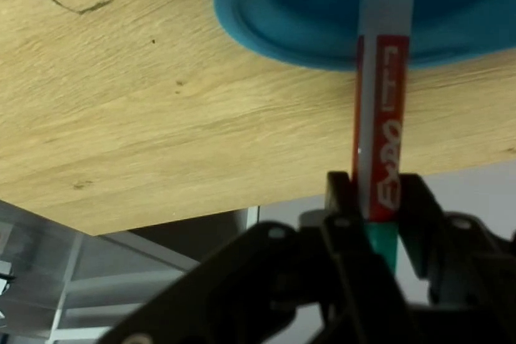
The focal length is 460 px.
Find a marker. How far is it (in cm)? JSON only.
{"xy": [378, 115], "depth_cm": 15.3}
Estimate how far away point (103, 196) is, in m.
0.443
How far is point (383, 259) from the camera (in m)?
0.103
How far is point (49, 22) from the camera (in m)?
0.247
